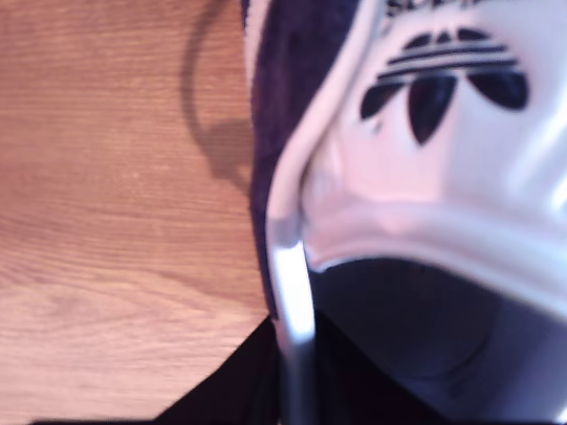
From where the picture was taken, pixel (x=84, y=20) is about 15 cm away.
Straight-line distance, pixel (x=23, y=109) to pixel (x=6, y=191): 3 cm.
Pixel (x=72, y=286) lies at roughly 19 cm from the camera.
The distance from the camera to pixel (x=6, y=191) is 17 cm.
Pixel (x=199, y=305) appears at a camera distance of 19 cm.
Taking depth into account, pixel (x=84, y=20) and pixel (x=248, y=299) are 11 cm apart.
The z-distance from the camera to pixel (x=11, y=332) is 20 cm.
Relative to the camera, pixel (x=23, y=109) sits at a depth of 16 cm.
